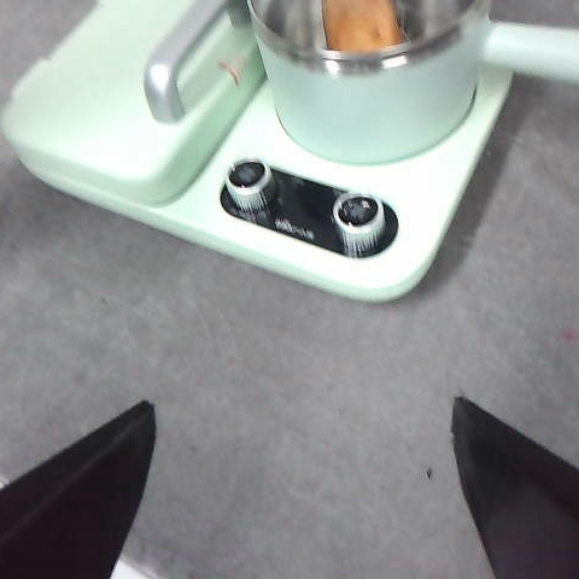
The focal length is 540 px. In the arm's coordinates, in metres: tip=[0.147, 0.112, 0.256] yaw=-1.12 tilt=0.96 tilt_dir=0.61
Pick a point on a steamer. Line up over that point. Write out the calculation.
Steamer: pixel (372, 101)
Where the gripper would land: (388, 556)
Offset right in the picture: about 0.019 m, ignoring height (the point only appears left of the landing spot because of the viewpoint)
Offset up in the picture: about 0.242 m
Picture right, in the arm's axes = (cos(yaw), sin(yaw)) = (cos(-1.12), sin(-1.12)) = (0.436, -0.900)
Picture up, in the arm's axes = (-sin(yaw), cos(yaw)) = (0.900, 0.436)
Move = offset right * picture right + offset up * picture up = 0.019 * (0.436, -0.900) + 0.242 * (0.900, 0.436) = (0.226, 0.088) m
Goal = tip + move = (0.147, 0.112) + (0.226, 0.088) = (0.373, 0.200) m
Distance to move = sqrt(0.226^2 + 0.088^2) = 0.243 m
Lined up to begin with (within 0.02 m)? 0.243 >= 0.02, so no
